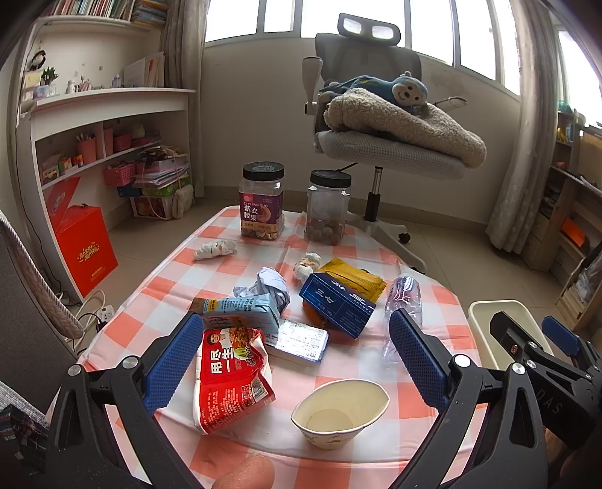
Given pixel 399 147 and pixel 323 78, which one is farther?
pixel 323 78

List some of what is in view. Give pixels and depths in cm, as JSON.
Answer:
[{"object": "red snack wrapper", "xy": [230, 374], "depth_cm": 22.3}, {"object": "dented paper cup", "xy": [341, 412], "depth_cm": 21.7}, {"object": "crumpled paper ball", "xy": [271, 286], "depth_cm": 31.2}, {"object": "low desk", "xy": [177, 286], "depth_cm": 38.7}, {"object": "light-blue carton", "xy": [241, 310], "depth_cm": 27.0}]

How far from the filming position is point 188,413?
0.200 meters

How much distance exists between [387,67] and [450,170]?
2.224 ft

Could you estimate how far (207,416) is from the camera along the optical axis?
0.536 feet

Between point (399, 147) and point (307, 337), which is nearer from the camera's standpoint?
point (307, 337)

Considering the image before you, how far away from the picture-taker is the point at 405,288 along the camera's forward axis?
13.58 inches

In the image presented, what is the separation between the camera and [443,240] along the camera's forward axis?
1.178 m

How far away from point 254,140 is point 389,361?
1313mm

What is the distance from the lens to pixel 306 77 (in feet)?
2.105

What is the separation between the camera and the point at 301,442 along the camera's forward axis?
18.7 centimetres

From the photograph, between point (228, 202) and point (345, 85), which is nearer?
point (345, 85)

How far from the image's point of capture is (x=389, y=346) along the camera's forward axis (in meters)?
0.301

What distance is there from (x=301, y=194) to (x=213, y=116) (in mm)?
747

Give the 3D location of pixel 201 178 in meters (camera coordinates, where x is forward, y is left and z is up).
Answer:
(1.335, 0.598, 0.444)

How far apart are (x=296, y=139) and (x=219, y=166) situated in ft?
1.702

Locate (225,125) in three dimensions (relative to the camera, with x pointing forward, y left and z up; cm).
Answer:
(120.8, 42.8, 74.1)

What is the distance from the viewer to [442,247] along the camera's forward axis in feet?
3.637
